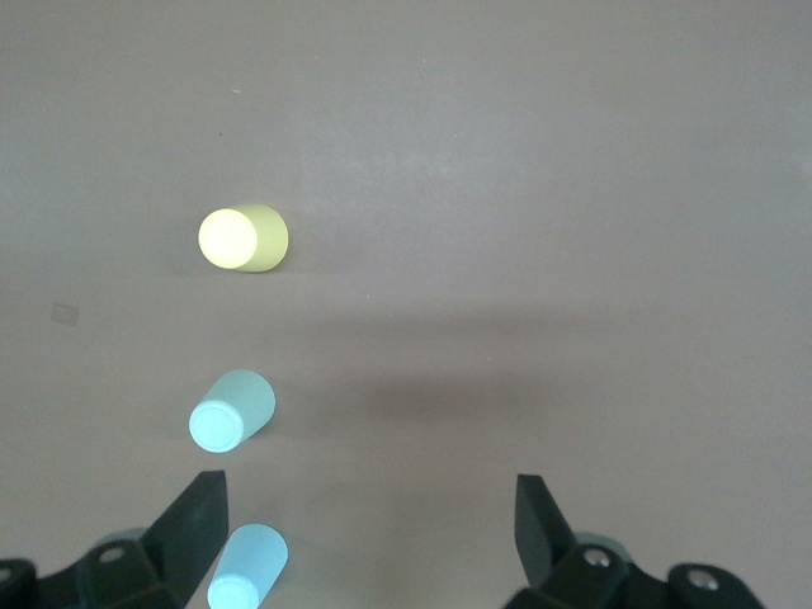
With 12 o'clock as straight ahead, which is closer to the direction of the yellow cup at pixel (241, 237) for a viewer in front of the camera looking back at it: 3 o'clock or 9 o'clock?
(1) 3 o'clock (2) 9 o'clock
(1)
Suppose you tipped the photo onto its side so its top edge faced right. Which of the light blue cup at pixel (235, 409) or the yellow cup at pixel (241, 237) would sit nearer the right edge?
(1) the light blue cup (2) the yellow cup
(2)
